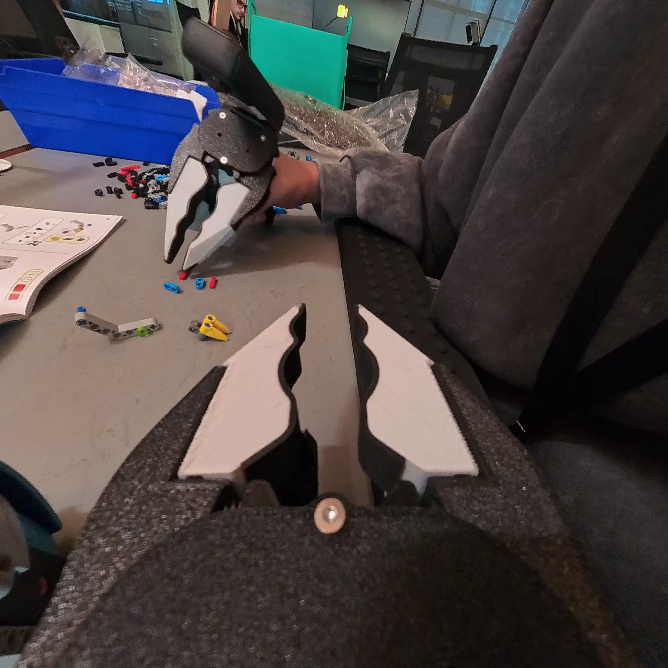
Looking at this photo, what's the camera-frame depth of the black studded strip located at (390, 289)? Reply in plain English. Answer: Maybe 29.4 cm.
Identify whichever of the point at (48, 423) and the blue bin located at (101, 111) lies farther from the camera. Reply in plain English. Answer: That's the blue bin located at (101, 111).
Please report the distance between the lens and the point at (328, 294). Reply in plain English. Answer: I'd say 30.4 cm.
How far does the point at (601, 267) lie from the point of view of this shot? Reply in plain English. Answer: It's 15.4 cm away.
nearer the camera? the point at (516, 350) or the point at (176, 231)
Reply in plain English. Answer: The point at (516, 350) is closer.
